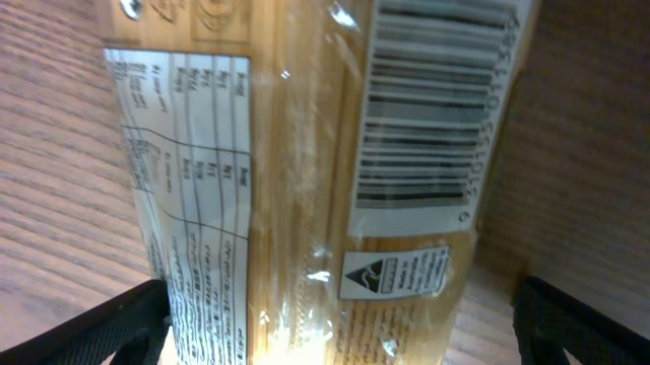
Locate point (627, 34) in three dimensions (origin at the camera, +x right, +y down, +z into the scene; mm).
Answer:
(69, -34, 75)

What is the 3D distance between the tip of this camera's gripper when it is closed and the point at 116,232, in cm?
7.4

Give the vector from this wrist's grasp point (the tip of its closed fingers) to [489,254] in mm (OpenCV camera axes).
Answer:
(48, -13, 1)

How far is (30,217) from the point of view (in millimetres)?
114

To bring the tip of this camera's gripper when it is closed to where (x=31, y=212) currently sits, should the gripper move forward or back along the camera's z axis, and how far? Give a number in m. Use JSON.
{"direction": "forward", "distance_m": 0.018}

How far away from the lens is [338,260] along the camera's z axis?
6.4 cm

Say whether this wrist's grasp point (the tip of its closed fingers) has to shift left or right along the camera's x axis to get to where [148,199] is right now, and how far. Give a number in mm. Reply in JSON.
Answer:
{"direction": "left", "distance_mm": 38}

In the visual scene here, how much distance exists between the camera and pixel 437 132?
5.8cm

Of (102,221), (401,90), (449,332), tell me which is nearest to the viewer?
(401,90)

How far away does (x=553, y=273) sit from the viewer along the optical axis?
0.313 feet

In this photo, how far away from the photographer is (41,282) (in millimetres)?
124

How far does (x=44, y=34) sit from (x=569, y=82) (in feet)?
0.46

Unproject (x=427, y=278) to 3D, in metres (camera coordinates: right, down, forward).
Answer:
(0.021, 0.020, 0.069)

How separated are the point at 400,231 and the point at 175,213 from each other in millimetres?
45

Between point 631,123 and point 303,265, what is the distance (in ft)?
0.29

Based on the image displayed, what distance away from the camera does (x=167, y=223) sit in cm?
7.0

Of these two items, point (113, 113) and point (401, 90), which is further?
point (113, 113)

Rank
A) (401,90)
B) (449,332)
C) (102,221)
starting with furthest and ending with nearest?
(102,221) > (449,332) > (401,90)

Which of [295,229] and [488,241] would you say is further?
[488,241]

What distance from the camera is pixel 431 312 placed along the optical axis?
0.07m

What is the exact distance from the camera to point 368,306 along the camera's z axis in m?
0.07

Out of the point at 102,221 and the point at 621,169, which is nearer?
the point at 621,169

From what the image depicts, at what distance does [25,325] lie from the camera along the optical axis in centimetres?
13.3

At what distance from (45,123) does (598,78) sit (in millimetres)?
155

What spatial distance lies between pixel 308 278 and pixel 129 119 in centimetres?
4.8

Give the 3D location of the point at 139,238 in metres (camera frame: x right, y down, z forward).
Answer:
(-0.063, 0.019, 0.110)
